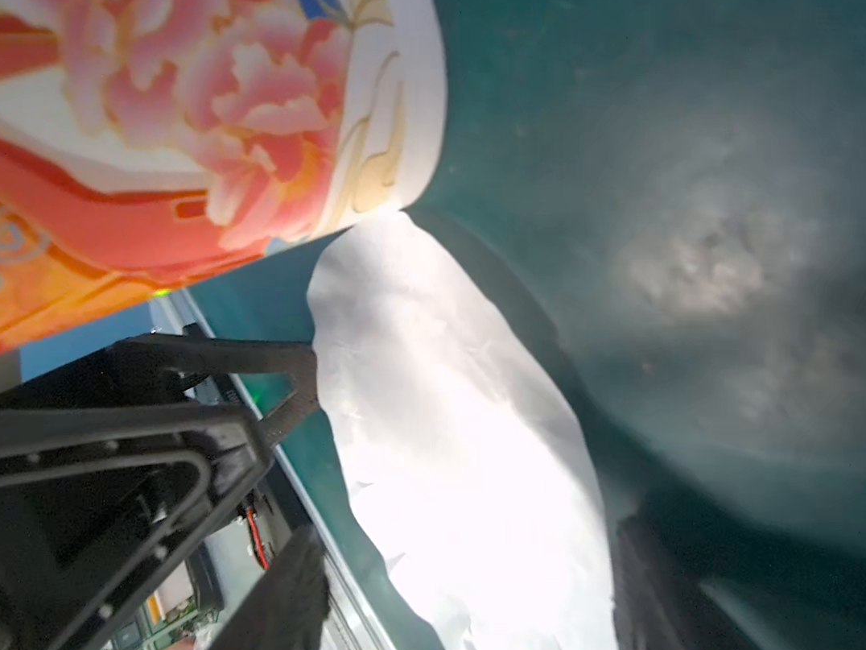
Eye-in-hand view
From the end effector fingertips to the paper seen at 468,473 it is 1 inch.
